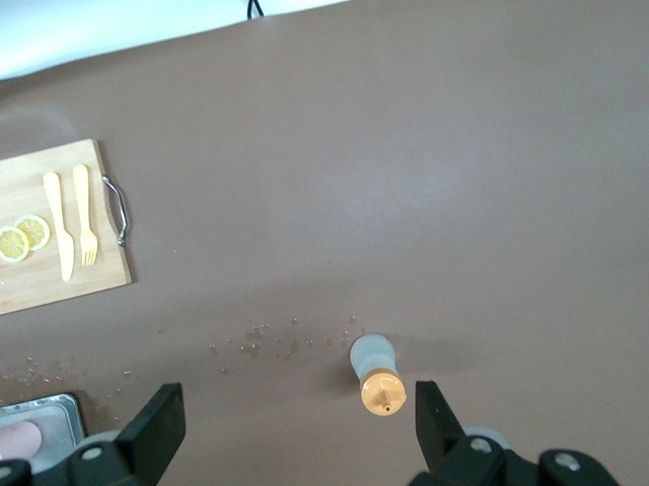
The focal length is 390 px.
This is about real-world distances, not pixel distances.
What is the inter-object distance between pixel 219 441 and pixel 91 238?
15.36 inches

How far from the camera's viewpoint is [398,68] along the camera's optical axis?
0.62 meters

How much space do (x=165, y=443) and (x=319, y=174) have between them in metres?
0.53

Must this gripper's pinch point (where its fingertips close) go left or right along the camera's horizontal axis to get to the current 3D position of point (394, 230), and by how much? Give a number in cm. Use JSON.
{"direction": "right", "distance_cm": 11.9}

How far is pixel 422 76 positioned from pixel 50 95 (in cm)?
60.2

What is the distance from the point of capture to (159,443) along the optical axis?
0.415 feet

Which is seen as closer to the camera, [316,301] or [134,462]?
[134,462]

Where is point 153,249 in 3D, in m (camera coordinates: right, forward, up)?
(-0.282, 0.636, -0.008)

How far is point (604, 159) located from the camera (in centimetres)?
60.9

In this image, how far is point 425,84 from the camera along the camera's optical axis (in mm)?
615

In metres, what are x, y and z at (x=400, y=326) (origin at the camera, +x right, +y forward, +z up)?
(0.117, 0.629, -0.131)

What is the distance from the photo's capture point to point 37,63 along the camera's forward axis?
624mm

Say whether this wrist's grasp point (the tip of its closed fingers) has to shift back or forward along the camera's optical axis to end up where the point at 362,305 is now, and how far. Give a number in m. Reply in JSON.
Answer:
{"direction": "forward", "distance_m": 0.466}

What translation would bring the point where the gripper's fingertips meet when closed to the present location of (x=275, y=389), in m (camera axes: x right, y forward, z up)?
(-0.073, 0.474, -0.176)

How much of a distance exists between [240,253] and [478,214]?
38.3cm

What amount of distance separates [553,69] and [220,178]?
551 mm

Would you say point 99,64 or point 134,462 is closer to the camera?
point 134,462

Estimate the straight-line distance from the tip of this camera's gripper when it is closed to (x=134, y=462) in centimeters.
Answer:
6.9

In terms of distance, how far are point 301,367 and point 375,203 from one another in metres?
0.29

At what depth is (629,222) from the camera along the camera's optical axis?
2.005 ft

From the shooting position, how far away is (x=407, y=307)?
62.7cm

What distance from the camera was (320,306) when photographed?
24.87 inches

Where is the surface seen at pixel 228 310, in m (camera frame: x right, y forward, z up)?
(-0.159, 0.636, -0.107)

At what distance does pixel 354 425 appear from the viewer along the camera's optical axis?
63.6 cm

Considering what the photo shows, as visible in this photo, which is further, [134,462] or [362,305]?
[362,305]
